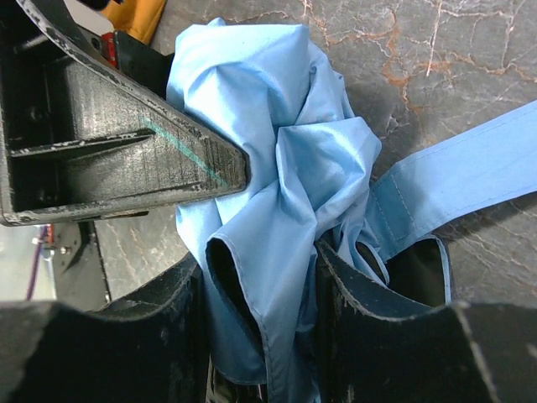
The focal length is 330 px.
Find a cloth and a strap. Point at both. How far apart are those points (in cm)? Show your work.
Cloth: pixel (137, 17), depth ~ 30.9 cm
Strap: pixel (482, 168), depth ~ 12.1 cm
Gap in the image plane ~ 26.1 cm
Depth gap = 30.9 - 12.1 = 18.8 cm
Distance = sqrt(gap in the image plane**2 + depth gap**2) = sqrt(26.1**2 + 18.8**2) = 32.2 cm
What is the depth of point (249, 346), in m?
0.10
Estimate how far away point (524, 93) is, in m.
0.12
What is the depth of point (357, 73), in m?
0.17
